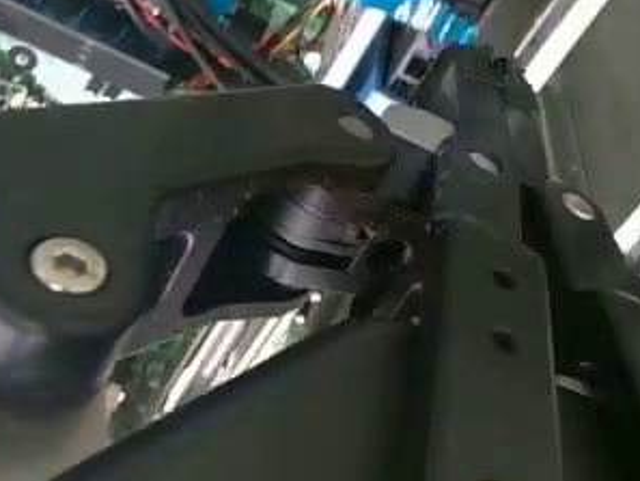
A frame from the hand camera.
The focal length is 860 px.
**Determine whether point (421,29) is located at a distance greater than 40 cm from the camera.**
nope

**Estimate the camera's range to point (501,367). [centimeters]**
approximately 7.8 cm

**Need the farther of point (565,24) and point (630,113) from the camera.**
point (630,113)

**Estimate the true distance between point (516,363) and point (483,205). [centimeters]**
approximately 3.8 cm

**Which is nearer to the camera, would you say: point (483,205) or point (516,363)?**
point (516,363)

